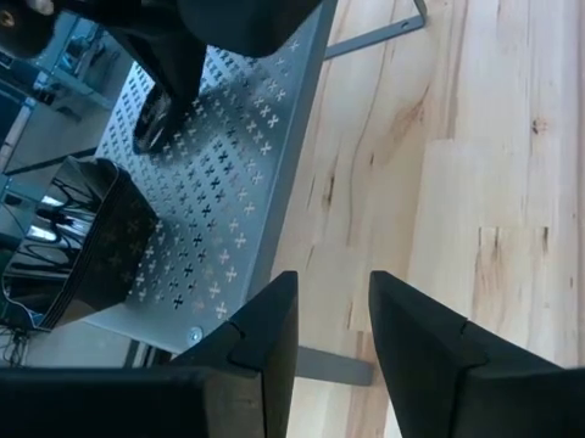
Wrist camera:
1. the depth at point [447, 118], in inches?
Roughly 11.8 inches from the viewpoint.
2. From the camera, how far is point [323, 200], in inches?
I'd estimate 13.6 inches.
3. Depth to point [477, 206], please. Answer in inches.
The depth is 10.2 inches.
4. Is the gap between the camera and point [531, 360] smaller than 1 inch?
no
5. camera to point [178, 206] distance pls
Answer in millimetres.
It's about 225 millimetres away.
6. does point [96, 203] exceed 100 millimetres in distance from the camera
yes
